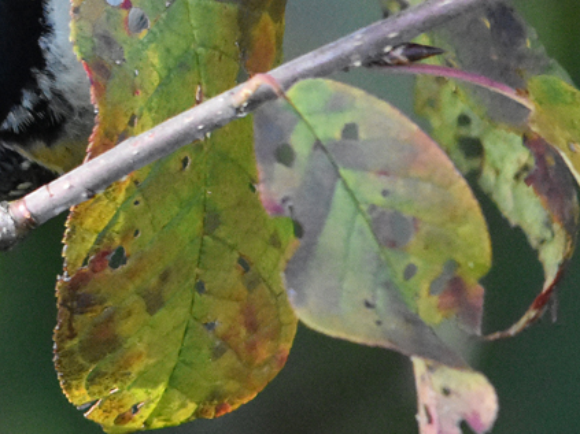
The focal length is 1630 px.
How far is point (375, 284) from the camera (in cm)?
17.3
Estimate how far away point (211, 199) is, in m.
0.174
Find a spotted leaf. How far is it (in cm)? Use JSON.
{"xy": [372, 219], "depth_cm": 17.5}
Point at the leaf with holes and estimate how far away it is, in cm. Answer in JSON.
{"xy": [492, 121], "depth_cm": 18.7}
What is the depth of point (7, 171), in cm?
25.6
